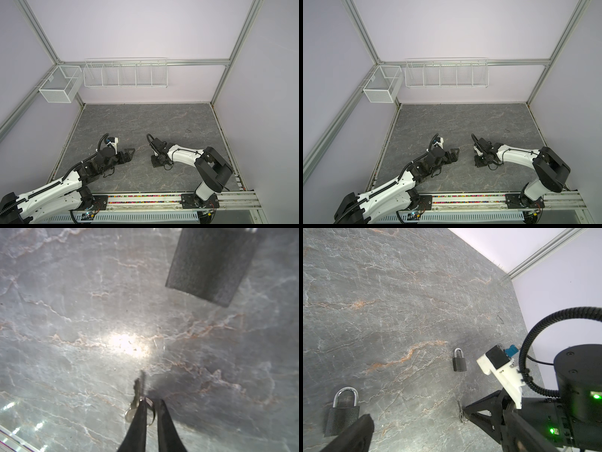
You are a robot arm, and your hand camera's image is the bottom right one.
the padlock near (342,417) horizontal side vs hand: Left
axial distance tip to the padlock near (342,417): 48 mm
